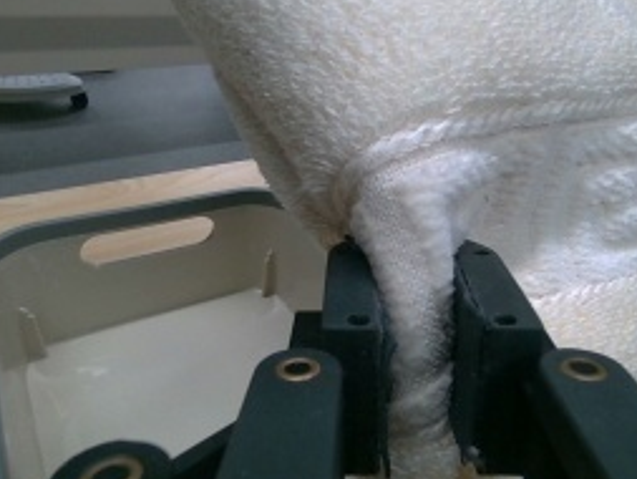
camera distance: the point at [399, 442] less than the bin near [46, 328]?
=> yes
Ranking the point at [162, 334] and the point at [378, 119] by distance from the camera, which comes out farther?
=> the point at [162, 334]
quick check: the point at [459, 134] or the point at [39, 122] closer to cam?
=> the point at [459, 134]
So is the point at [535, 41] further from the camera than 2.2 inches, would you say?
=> yes
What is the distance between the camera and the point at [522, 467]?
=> 3.0 inches
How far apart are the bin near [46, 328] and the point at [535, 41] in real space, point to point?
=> 13.2 inches
